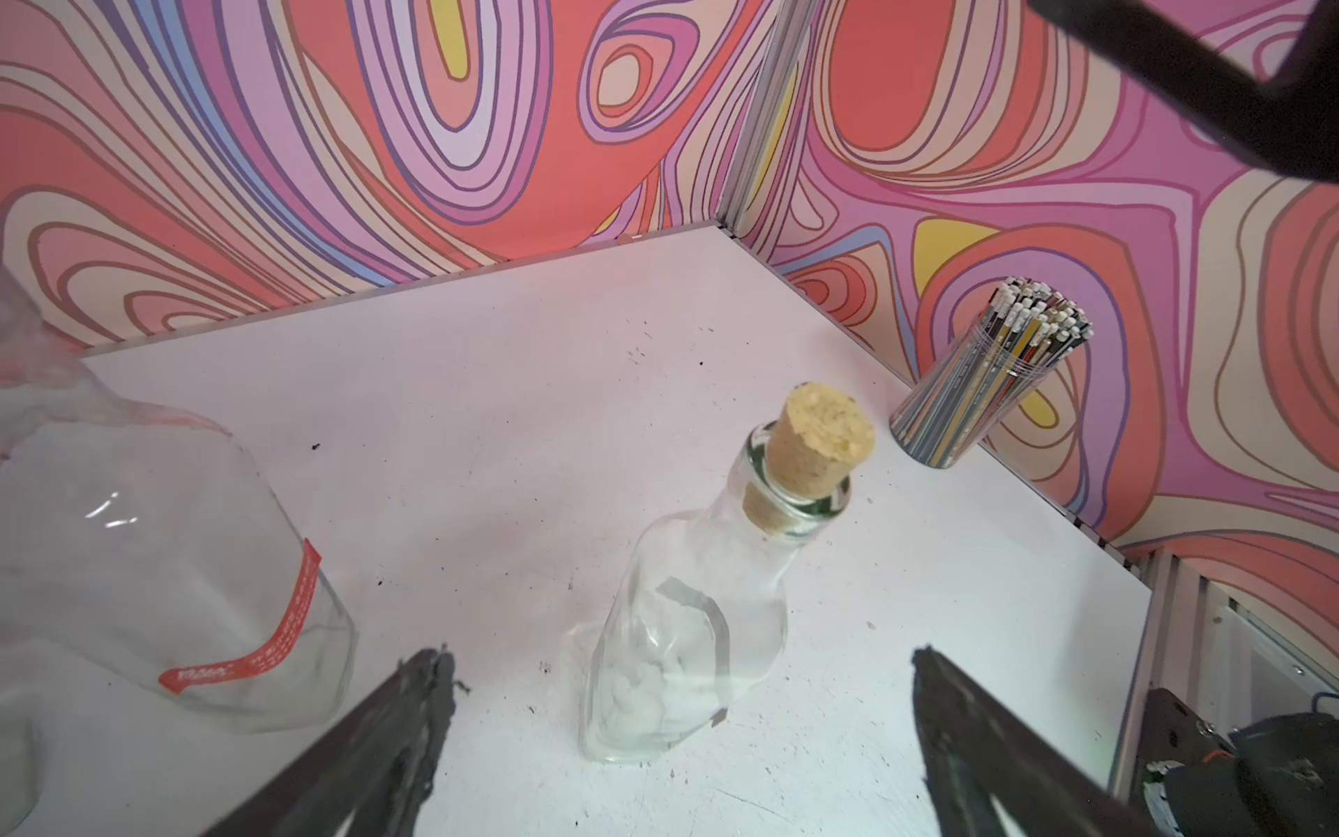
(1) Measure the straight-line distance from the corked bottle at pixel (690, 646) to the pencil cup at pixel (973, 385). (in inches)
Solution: Approx. 16.8 in
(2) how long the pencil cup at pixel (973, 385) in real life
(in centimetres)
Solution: Approx. 14.4 cm
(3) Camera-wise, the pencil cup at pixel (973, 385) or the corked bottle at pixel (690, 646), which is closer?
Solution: The corked bottle
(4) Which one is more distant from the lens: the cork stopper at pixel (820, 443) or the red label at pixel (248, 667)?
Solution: The red label
